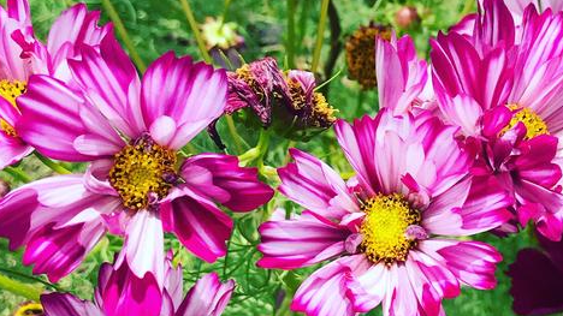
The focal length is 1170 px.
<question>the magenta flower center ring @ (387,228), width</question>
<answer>About 1.8 cm across.</answer>
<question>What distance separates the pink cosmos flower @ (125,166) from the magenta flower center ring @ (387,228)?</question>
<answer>Close to 6.5 cm.</answer>
